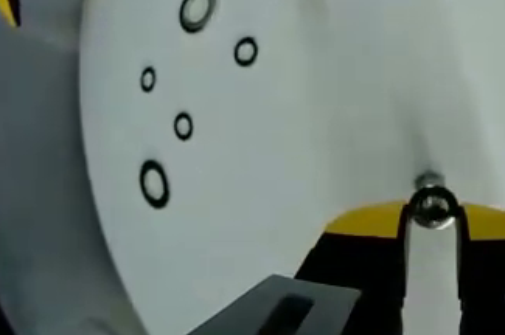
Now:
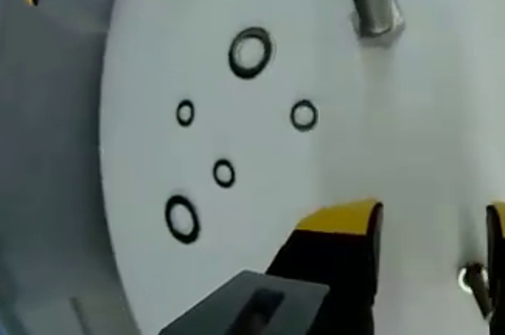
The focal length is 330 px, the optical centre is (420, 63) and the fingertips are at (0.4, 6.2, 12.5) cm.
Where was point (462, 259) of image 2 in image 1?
[418, 168]
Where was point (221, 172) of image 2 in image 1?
[180, 126]
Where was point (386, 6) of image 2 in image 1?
out of view
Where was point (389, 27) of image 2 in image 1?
out of view
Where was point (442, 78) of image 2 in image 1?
out of view
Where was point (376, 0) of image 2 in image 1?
out of view
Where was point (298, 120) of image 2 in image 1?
[241, 57]
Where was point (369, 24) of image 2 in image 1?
out of view
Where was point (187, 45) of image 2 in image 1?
[145, 19]
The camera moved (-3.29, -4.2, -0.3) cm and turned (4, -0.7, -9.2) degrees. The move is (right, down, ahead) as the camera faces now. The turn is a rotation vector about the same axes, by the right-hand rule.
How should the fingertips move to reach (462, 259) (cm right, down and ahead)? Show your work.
Same point in image 1: (418, 168)
Lens distortion: too large to triangulate
Depth ≈ 16.5 cm
Right of the camera ≈ 2.4 cm
Down from the camera ≈ 11.4 cm
From the fingertips = (right, down, depth) - fingertips = (2.4, 11.4, 16.5) - (0.4, 6.2, 12.5) = (2.0, 5.2, 4.0) cm
Between the fingers? no
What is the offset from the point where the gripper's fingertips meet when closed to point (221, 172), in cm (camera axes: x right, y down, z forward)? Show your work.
Same point in image 1: (180, 126)
Lens distortion: too large to triangulate
Depth ≈ 17.5 cm
Right of the camera ≈ -12.7 cm
Down from the camera ≈ 7.0 cm
From the fingertips = (right, down, depth) - fingertips = (-12.7, 7.0, 17.5) - (0.4, 6.2, 12.5) = (-13.1, 0.8, 5.0) cm
Between the fingers? no
